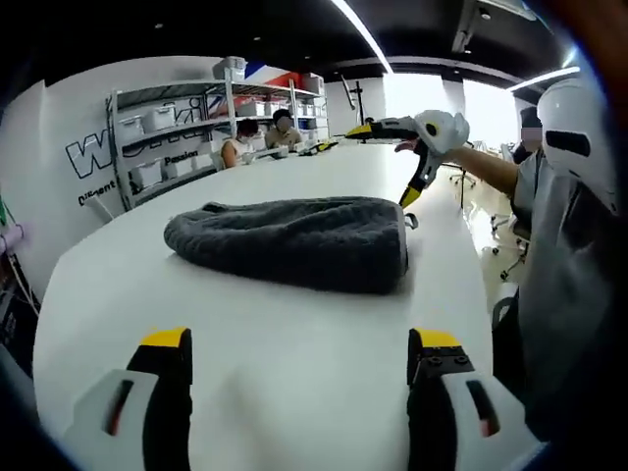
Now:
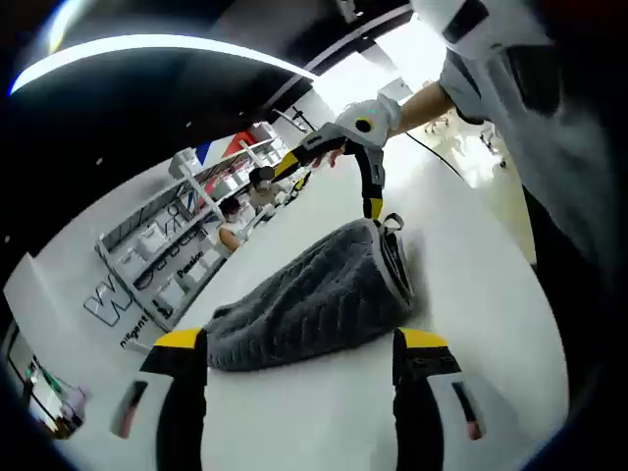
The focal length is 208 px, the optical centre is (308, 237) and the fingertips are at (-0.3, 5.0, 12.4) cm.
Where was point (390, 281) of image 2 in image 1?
[403, 255]
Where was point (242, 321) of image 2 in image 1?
[241, 223]
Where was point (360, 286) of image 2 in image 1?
[381, 243]
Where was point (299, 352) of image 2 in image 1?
[292, 273]
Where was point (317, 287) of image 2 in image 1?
[338, 227]
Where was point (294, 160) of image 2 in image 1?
[368, 130]
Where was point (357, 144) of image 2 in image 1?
[424, 144]
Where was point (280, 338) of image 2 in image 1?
[285, 250]
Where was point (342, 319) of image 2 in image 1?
[355, 261]
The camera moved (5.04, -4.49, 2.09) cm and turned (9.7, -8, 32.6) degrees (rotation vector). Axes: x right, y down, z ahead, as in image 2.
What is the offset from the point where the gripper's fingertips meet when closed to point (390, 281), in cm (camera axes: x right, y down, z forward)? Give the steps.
Match in image 1: (403, 255)
Lens distortion: too large to triangulate
Estimated depth ≈ 13.8 cm
Right of the camera ≈ 5.8 cm
Down from the camera ≈ 3.1 cm
From the fingertips = (right, down, depth) − fingertips = (5.8, 3.1, 13.8) − (-0.3, 5.0, 12.4) = (6.1, -1.9, 1.4) cm
If I closed now, would that point be between the fingertips? no
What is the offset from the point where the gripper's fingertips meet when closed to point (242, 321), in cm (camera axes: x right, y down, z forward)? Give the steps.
Match in image 1: (241, 223)
Lens distortion: too large to triangulate
Estimated depth ≈ 25.3 cm
Right of the camera ≈ -8.8 cm
Down from the camera ≈ 11.3 cm
From the fingertips = (right, down, depth) − fingertips = (-8.8, 11.3, 25.3) − (-0.3, 5.0, 12.4) = (-8.5, 6.3, 12.9) cm
If I closed now, would that point be between the fingertips? no
